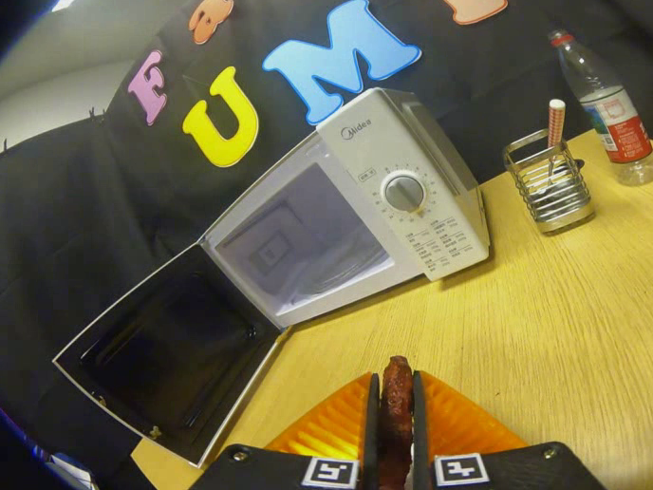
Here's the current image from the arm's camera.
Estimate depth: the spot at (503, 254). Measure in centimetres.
30.6
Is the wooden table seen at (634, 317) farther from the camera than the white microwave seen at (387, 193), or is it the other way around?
white microwave
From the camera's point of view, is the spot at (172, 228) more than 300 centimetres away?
no
